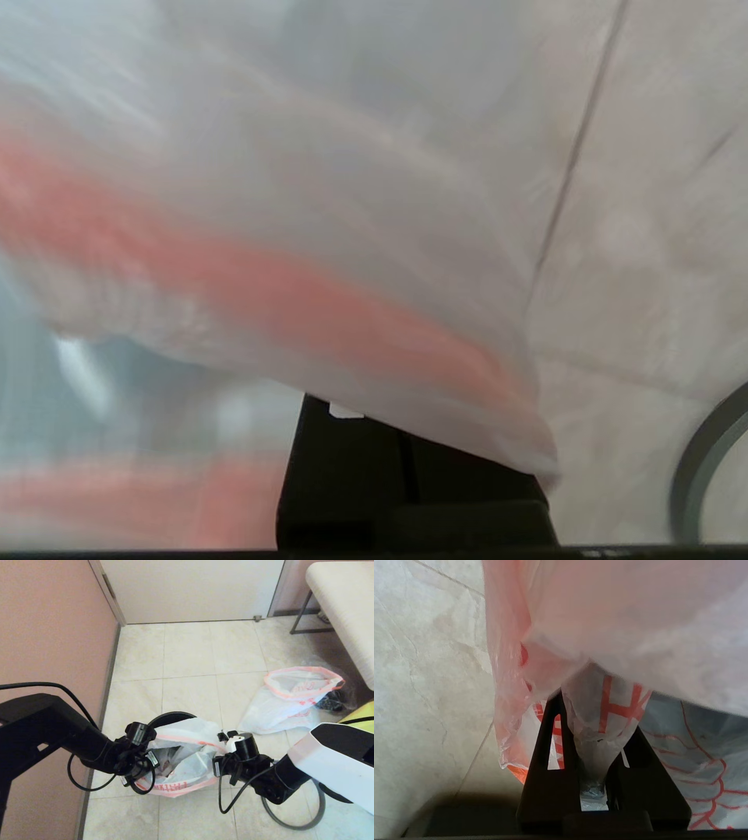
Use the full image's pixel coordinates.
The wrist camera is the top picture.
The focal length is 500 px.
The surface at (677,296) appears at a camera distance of 32 centimeters.
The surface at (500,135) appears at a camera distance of 33 centimeters.
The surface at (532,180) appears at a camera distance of 33 centimeters.
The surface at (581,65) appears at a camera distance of 31 centimeters.
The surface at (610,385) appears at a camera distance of 34 centimeters.
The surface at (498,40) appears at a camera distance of 32 centimeters.
